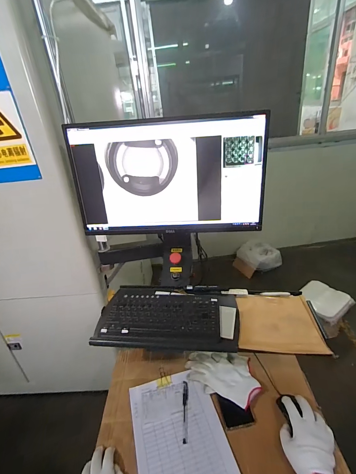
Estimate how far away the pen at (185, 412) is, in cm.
65.2
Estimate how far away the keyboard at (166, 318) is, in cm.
69.8
